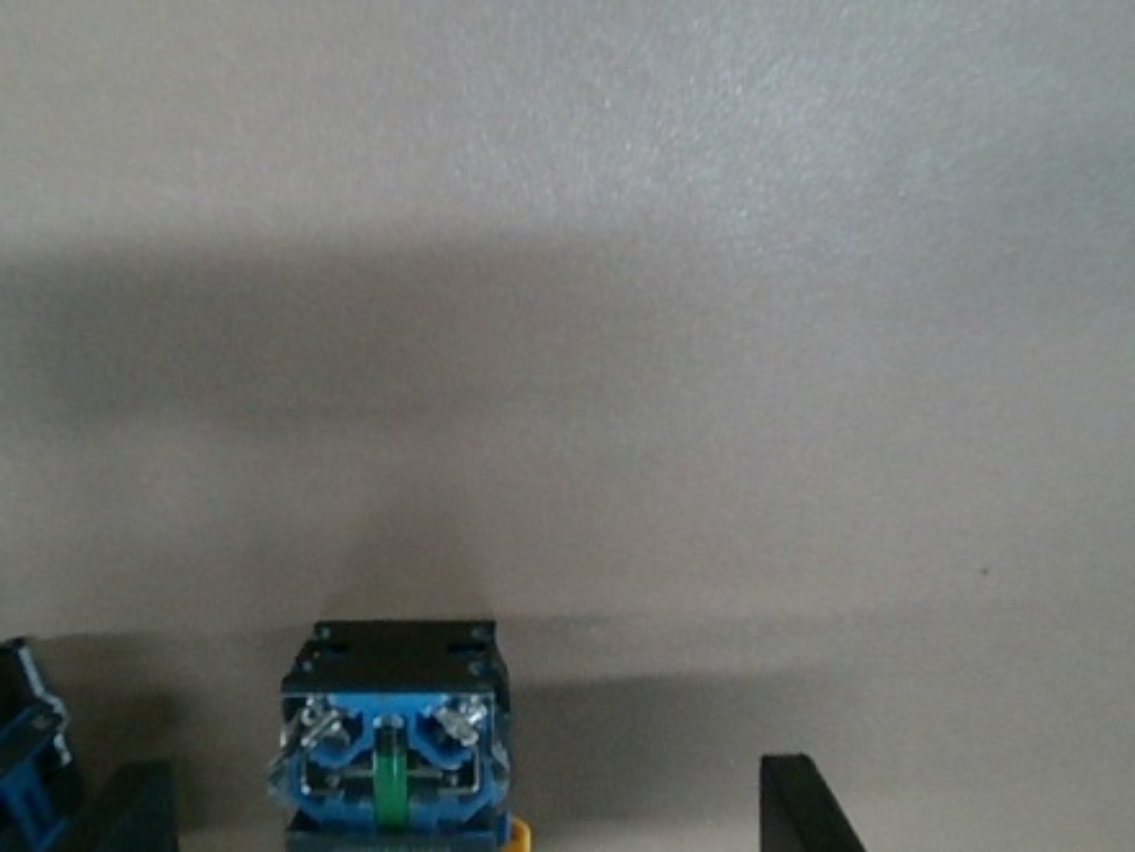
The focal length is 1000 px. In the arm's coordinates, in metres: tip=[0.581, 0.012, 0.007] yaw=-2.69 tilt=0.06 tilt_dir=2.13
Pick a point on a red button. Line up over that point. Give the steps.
Red button: at (395, 824)
Spot straight below the gripper: (467, 775)
Gap right in the image ≈ -0.011 m
Gap up in the image ≈ -0.001 m
Image right, in the arm's axes = (cos(yaw), sin(yaw)) = (cos(-2.69), sin(-2.69)) = (-0.900, -0.436)
Image up, in the arm's axes = (-sin(yaw), cos(yaw)) = (0.436, -0.900)
Move = gap right × image right + gap up × image up = -0.011 × (-0.900, -0.436) + (-0.001) × (0.436, -0.900) = (0.009, 0.006) m
Goal = tip + move = (0.581, 0.012) + (0.009, 0.006) = (0.590, 0.018) m
Length of the move = √(0.009² + 0.006²) = 0.011 m
Lined up already (within 0.02 m)? 0.011 < 0.02, so yes
